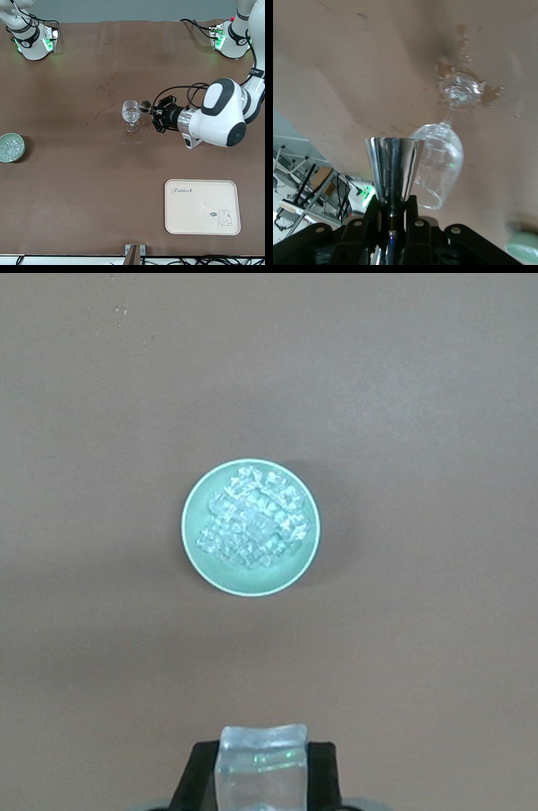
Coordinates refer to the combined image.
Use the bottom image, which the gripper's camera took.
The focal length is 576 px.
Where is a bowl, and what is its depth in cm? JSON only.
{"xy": [196, 553], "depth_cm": 57.4}
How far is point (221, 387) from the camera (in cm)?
58.3
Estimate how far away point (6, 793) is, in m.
0.666
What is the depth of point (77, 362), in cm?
58.0
